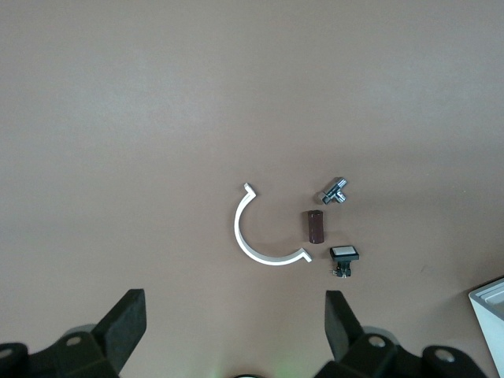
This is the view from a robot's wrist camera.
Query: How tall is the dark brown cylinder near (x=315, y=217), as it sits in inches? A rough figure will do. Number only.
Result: 1
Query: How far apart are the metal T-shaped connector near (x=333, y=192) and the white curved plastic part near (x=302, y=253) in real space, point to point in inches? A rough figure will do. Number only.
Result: 5
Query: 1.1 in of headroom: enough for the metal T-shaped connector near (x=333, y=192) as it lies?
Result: Yes.
